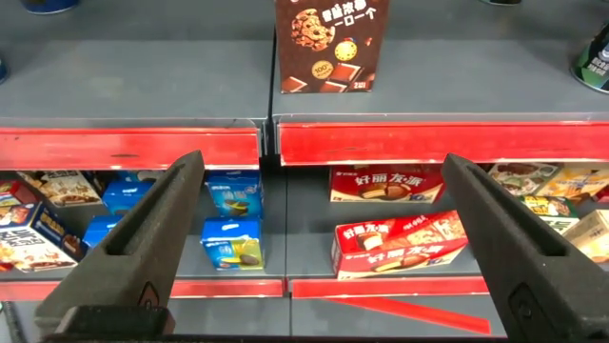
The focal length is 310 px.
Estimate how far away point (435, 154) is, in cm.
31.7
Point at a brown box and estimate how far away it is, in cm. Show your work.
Location: (330, 30)
Opposite edges: (279, 46), (380, 46)
Span in pixels = 380 − 279 = 101 px
Real span ≈ 9.3 cm
Depth = focal length × real span / span in pixels = 310 × 9.3 / 101 = 28.5 cm
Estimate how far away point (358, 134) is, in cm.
30.4
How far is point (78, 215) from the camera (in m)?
0.665
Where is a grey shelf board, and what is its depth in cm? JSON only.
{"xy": [326, 318], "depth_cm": 90.1}
